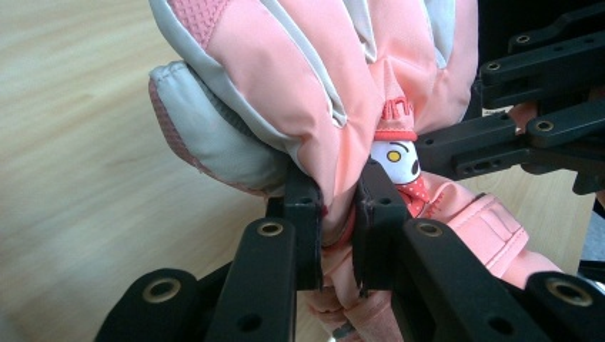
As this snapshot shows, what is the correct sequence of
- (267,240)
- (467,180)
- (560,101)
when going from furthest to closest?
(467,180) > (560,101) > (267,240)

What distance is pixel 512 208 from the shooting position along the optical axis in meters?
0.319

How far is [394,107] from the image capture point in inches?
3.89

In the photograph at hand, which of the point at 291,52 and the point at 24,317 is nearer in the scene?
the point at 291,52

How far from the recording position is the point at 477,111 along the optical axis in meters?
0.141

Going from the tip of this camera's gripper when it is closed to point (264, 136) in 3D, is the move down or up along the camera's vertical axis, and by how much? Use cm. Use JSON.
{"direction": "up", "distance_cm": 1.7}

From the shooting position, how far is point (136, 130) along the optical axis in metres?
0.231

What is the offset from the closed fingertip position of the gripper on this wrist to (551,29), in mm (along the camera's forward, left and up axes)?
(20, -99, 69)

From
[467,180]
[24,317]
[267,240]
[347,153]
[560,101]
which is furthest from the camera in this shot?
[467,180]

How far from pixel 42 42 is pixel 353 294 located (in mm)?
296

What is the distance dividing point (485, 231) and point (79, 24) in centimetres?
32.5

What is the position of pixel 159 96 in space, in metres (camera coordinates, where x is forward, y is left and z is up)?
(0.076, 0.035, 0.019)

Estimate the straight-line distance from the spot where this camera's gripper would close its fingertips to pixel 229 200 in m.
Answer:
0.133

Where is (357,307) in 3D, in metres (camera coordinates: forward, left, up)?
(0.099, -0.018, -0.044)

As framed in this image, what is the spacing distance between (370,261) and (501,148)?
0.238 feet

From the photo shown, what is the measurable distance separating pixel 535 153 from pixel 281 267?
0.336 feet

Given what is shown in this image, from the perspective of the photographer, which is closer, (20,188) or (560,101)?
(560,101)

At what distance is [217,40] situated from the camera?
0.234 ft

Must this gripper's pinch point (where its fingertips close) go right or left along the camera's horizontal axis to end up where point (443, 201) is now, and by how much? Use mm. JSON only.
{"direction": "right", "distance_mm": 34}

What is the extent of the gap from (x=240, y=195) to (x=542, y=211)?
32.3 centimetres

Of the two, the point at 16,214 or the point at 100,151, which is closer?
the point at 16,214

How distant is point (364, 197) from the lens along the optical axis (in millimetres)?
82

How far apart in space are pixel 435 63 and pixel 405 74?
0.037 feet

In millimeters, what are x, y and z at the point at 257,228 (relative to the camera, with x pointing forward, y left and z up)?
(71, 10, -13)

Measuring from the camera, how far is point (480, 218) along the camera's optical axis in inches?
4.09

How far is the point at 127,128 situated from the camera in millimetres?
230

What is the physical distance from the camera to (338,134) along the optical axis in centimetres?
8.9
